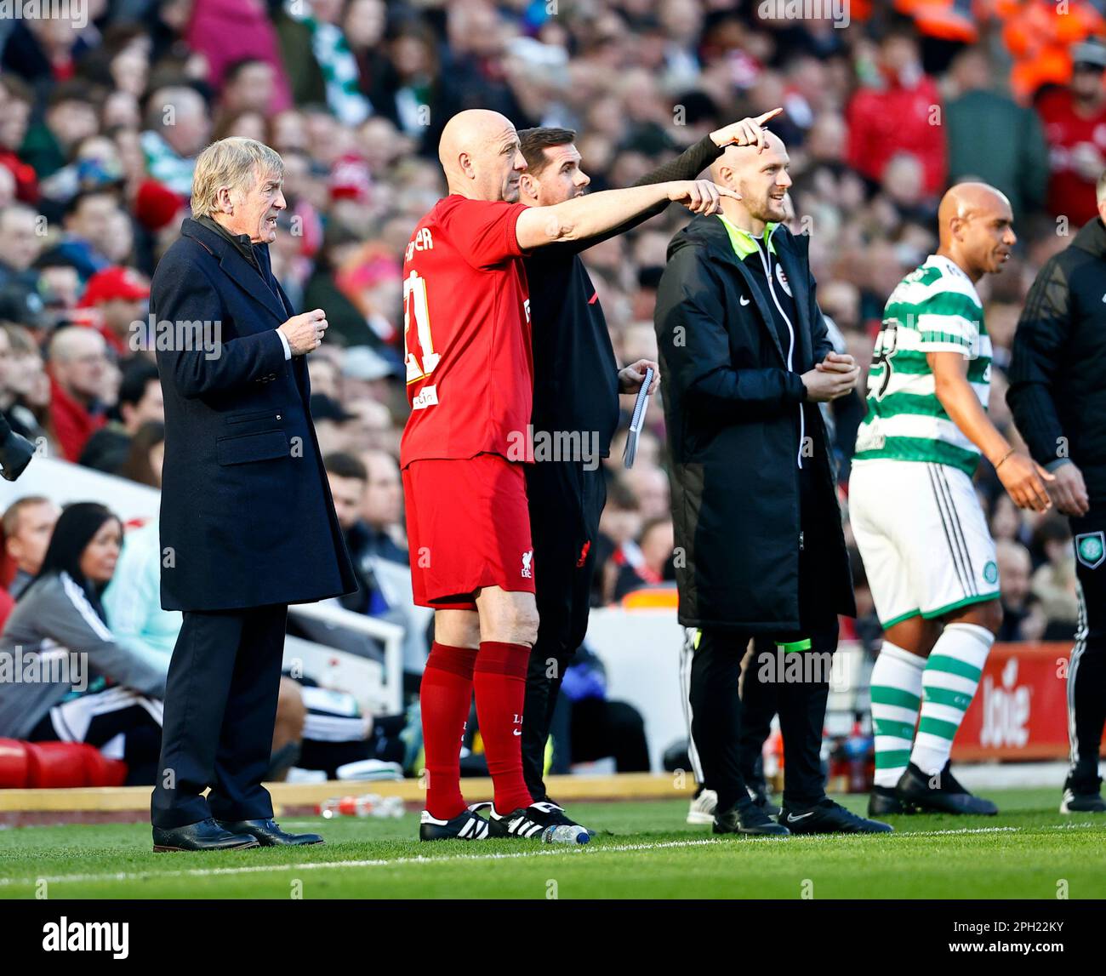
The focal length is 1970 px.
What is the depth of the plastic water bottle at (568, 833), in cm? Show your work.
Opposite edges: (541, 836), (590, 836)
Physical size ~ 15.2 cm
Size in the image = 590 - 541 = 49 px
Distance from the camera = focal length * physical size / size in the image = 1970 * 15.2 / 49 = 611.1 cm
